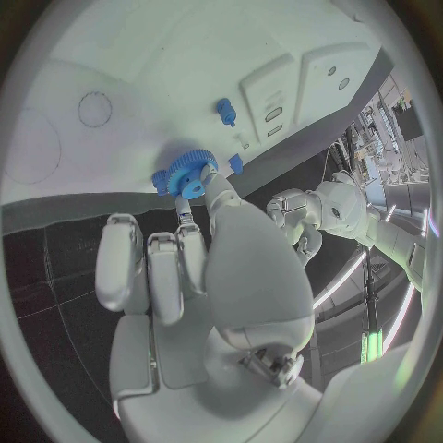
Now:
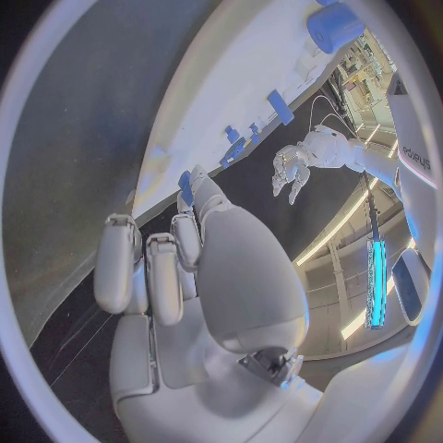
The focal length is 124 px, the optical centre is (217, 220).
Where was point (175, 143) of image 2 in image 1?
moved
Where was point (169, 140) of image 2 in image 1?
moved
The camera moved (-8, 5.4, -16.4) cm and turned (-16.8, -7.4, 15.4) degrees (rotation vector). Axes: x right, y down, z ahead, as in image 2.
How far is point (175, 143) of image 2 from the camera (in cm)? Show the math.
Same point in image 1: it moved, so can't triangulate
Estimated depth: about 8.0 cm
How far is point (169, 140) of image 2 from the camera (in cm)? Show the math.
Same point in image 1: it moved, so can't triangulate
Estimated depth: about 7.6 cm
